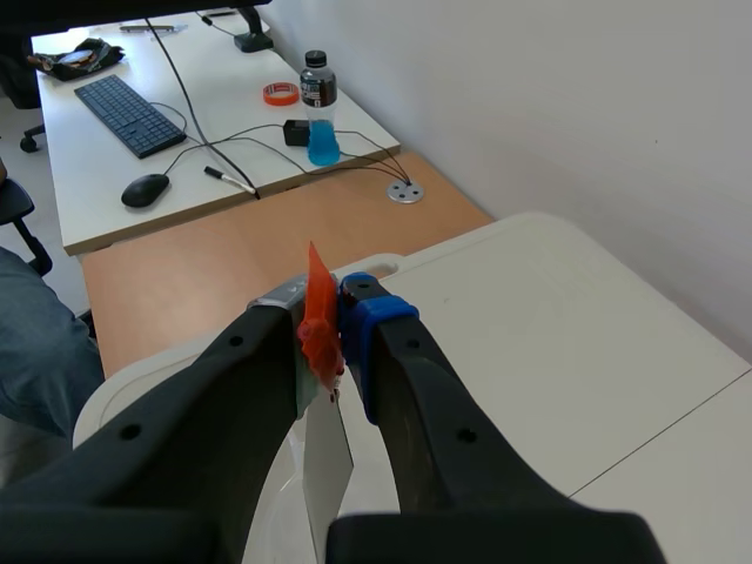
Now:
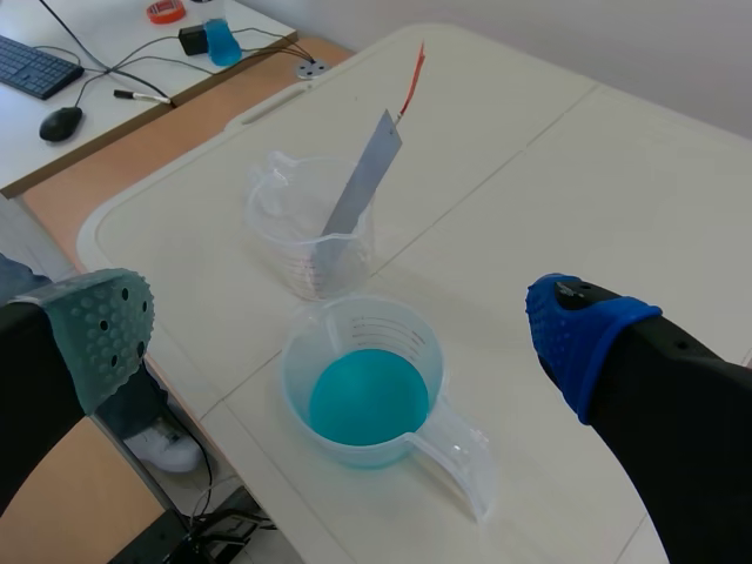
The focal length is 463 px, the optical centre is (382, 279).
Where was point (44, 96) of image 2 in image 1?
[141, 155]
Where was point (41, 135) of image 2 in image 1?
[123, 199]
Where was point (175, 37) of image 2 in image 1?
[280, 125]
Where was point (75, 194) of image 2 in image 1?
[132, 272]
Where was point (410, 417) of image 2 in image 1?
out of view
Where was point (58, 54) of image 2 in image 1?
[168, 115]
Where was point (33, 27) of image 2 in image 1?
[157, 82]
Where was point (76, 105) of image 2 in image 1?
[166, 173]
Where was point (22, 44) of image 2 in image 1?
[142, 97]
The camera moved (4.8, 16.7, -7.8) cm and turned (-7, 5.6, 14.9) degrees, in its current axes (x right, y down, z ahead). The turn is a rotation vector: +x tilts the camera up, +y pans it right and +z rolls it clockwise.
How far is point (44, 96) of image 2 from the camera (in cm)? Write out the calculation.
Match in image 1: (141, 155)
Lens distortion: too large to triangulate
Depth ~ 96.6 cm
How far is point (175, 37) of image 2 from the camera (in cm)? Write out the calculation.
Match in image 1: (280, 125)
Lens distortion: small
Corrected for the turn = (280, 125) rotated by (7, -5.6, -14.9) degrees = (178, 95)
Disparity in y = 95 - 37 = 58 px
Pixels from centre = 95 - 279 = -184 px
Depth = (focal length * move down - pixels from centre * move ahead) / disparity = (463 * 16.7 - (-184) * (-7.8)) / 58 = (7732.1 - 1435.2) / 58 = 6296.9 / 58 = 108.6 cm
